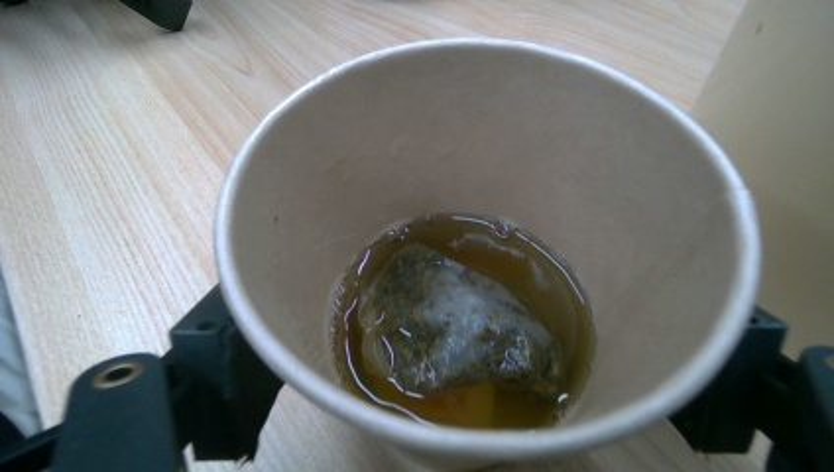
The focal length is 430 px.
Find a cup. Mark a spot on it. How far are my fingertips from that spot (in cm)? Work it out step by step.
Where the fingertips would meet: pixel (450, 260), depth ≈ 11.2 cm
Cup: pixel (496, 128), depth ≈ 7.8 cm
Forward = object depth - fingertip depth = 7.8 - 11.2 = -3.4 cm
Right of the fingertips ≈ 0.6 cm
Down from the fingertips ≈ -2.6 cm
Total distance = √(forward² + right² + down²) = √((-3.4)² + 0.6² + (-2.6)²) = 4.3 cm
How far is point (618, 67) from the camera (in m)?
0.219
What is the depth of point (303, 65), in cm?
23.0
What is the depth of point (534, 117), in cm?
7.4
